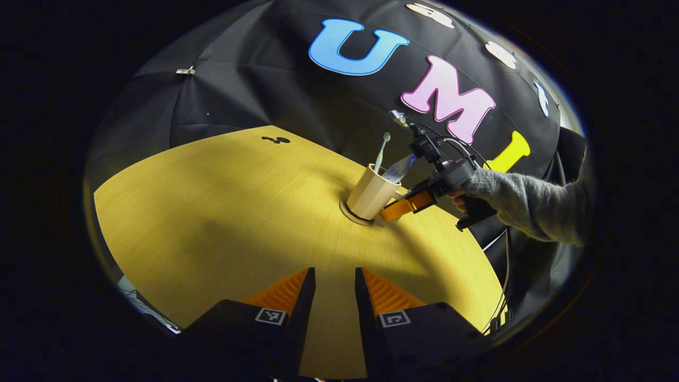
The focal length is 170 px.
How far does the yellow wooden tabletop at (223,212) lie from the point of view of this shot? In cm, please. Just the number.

21

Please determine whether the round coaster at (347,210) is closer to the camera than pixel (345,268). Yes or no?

No

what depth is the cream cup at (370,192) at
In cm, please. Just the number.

31

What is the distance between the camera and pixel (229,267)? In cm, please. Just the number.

15

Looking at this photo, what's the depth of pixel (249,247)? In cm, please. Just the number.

19

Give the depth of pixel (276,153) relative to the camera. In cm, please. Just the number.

44

